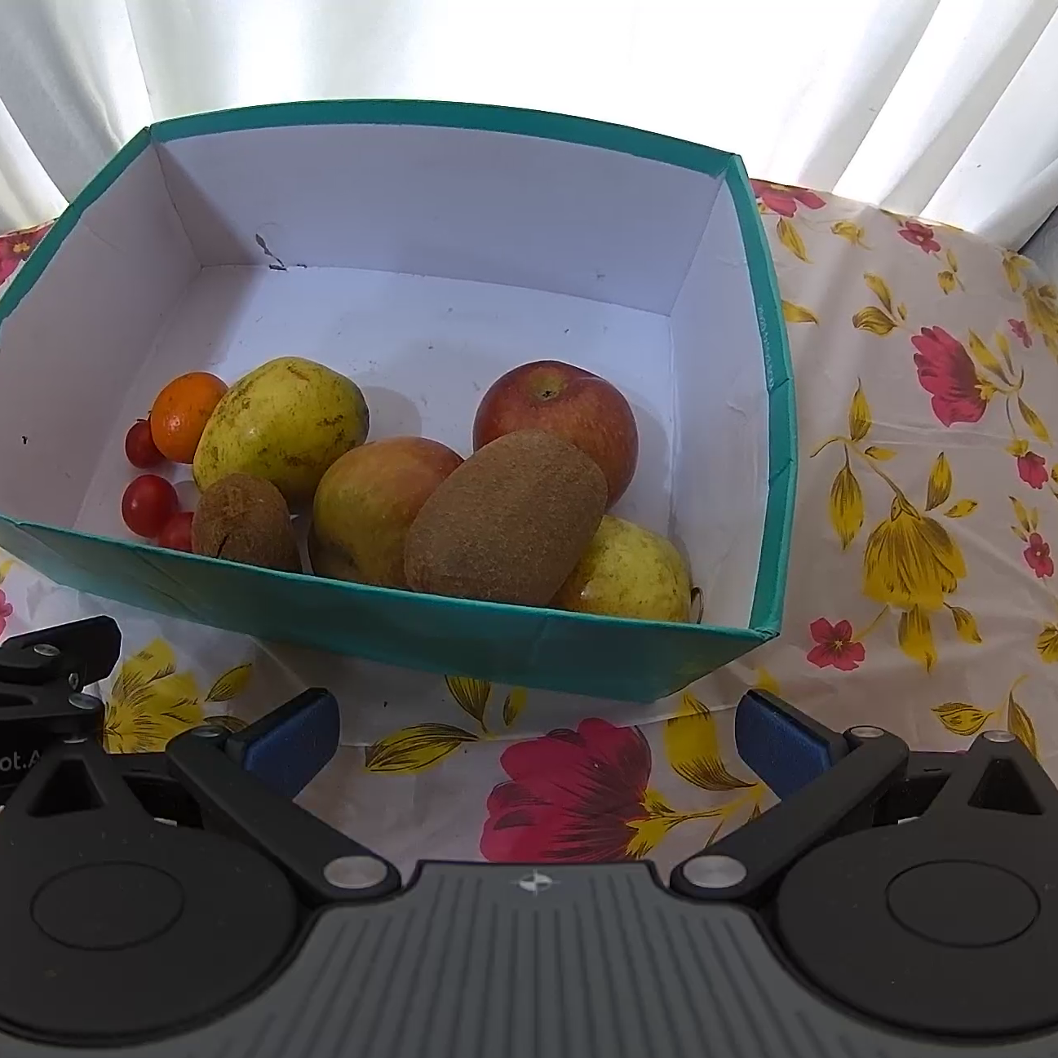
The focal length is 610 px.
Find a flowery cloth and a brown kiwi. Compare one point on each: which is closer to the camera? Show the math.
Flowery cloth: at (981, 572), depth ≈ 26.6 cm
Brown kiwi: at (506, 528), depth ≈ 15.4 cm
Depths: 15.4 < 26.6
Closer: brown kiwi
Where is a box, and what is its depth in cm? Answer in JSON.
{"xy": [419, 248], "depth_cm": 28.1}
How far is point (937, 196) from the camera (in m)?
0.360
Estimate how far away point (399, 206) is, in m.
0.256
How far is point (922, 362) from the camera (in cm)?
31.6
